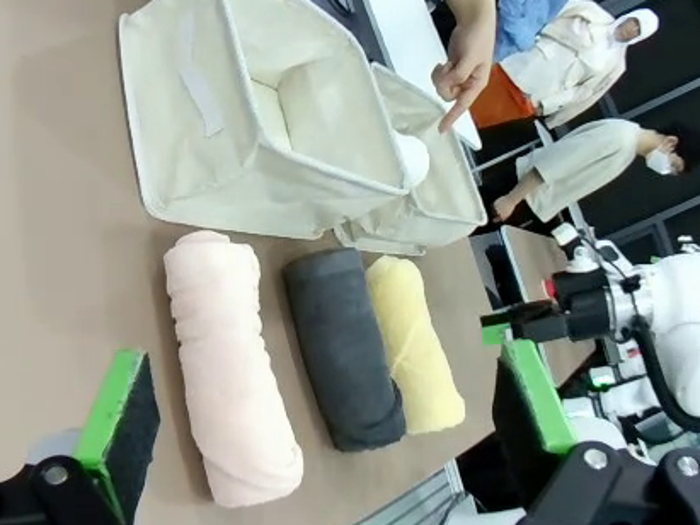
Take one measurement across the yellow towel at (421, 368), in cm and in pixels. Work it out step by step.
True size ≈ 21.8 cm
Endpoints: (389, 258), (440, 430)
Apparent size = √((440 - 389)² + (430 - 258)²) = 179 px
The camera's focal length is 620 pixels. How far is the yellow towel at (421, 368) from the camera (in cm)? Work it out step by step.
Depth = focal length · true size / apparent size = 620 · 21.8 / 179 = 75.5 cm
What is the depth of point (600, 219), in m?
4.073
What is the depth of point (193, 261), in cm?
46.9
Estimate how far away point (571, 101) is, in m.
3.108
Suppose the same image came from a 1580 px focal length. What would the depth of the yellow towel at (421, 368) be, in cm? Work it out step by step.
Depth = focal length · true size / apparent size = 1580 · 21.8 / 179 = 192.4 cm
